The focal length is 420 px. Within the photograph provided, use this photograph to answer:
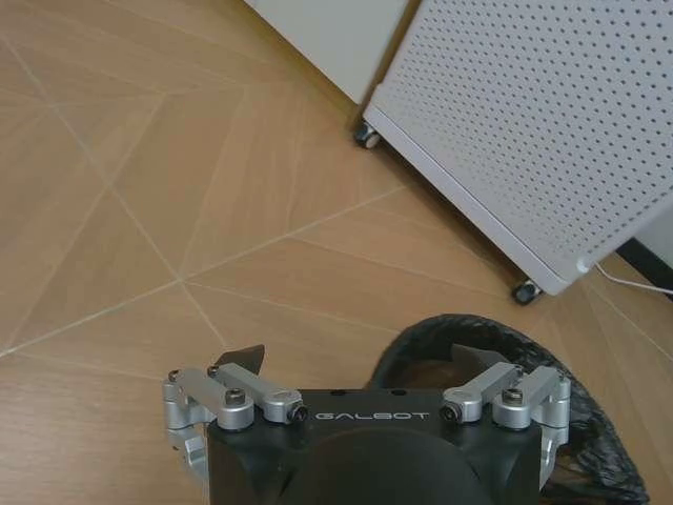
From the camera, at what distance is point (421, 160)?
881 millimetres

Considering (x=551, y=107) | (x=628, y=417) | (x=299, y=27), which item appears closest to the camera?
(x=551, y=107)

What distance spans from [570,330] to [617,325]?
16.7cm

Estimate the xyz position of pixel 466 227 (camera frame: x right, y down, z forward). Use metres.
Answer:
(0.289, -0.068, 0.931)

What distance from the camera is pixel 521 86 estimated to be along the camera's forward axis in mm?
697

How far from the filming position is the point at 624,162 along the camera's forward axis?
2.076ft

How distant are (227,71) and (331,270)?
584mm

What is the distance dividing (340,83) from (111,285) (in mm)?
663

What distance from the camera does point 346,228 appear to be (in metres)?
0.781

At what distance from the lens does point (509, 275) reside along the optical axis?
88.3 cm

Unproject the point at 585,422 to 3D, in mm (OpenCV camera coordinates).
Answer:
(207, 138, 345)

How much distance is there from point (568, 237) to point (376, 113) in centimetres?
46.8

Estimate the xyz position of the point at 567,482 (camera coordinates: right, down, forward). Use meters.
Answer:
(0.192, 0.187, 0.344)

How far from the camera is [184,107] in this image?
32.36 inches

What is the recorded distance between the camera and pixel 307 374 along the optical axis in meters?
0.568

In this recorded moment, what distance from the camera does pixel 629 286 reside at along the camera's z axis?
104.1cm

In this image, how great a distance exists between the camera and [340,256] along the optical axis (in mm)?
731

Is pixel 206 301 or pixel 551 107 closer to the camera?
pixel 206 301

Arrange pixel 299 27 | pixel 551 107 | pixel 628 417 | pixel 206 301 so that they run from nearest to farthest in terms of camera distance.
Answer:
pixel 206 301
pixel 551 107
pixel 628 417
pixel 299 27

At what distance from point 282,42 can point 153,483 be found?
3.617 ft

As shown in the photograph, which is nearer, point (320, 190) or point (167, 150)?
point (167, 150)

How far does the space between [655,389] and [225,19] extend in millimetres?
1345

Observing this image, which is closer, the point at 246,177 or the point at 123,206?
the point at 123,206
